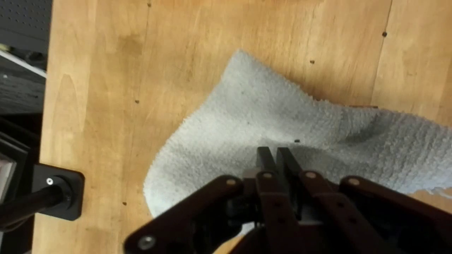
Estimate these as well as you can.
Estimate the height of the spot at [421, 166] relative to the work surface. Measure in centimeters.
17.1 cm.

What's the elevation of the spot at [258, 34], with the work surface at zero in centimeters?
0.0 cm.

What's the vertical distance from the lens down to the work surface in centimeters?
34.8 cm.

